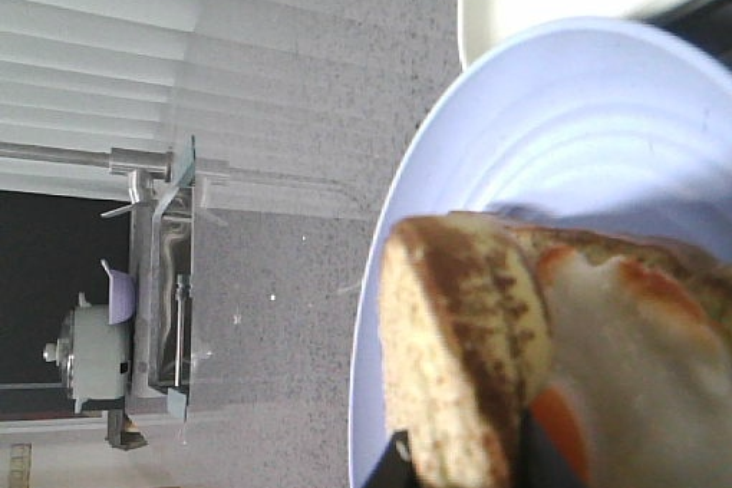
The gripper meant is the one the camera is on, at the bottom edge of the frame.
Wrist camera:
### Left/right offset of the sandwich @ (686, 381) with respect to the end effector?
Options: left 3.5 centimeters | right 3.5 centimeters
right 3.5 centimeters

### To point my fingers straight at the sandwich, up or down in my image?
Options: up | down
up

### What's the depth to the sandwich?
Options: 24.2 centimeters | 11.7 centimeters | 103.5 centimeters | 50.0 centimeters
11.7 centimeters

